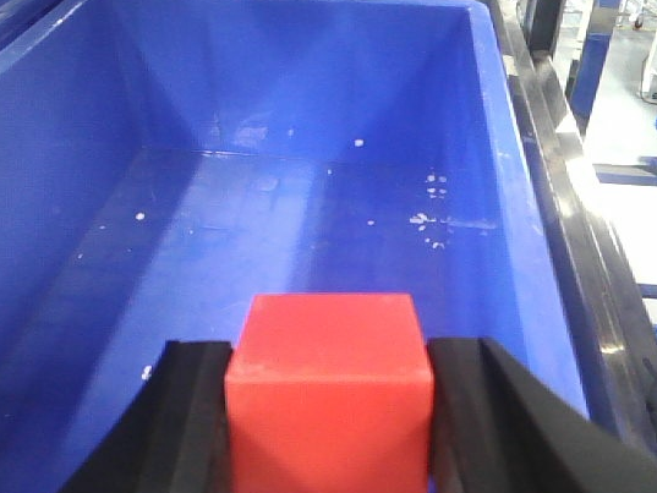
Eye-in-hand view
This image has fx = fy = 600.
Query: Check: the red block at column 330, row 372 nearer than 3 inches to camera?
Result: No.
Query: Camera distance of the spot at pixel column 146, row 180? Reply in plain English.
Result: Close to 22.9 inches.
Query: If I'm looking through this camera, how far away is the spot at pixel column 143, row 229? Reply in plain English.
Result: Roughly 20.9 inches from the viewpoint.
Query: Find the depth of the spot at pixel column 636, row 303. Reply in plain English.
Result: 18.7 inches.
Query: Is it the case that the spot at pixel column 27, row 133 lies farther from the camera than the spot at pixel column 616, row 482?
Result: Yes.
